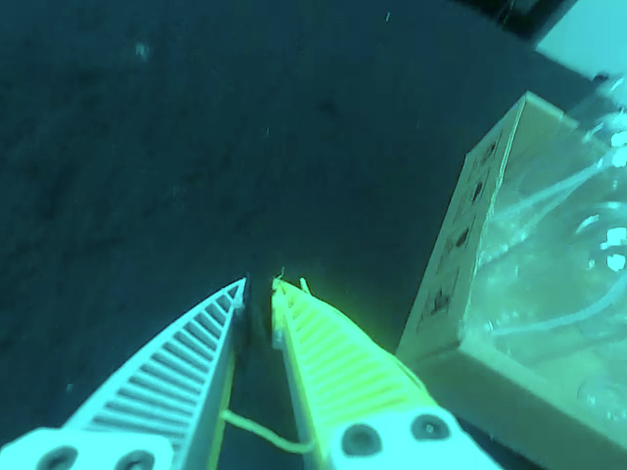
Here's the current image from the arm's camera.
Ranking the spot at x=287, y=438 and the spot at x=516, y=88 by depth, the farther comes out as the spot at x=516, y=88.
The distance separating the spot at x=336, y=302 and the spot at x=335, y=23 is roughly 197 millimetres.
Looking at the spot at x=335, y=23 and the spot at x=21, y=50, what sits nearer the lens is the spot at x=21, y=50.
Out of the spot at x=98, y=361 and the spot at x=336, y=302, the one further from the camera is the spot at x=336, y=302.
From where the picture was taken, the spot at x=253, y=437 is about 159 millimetres away.
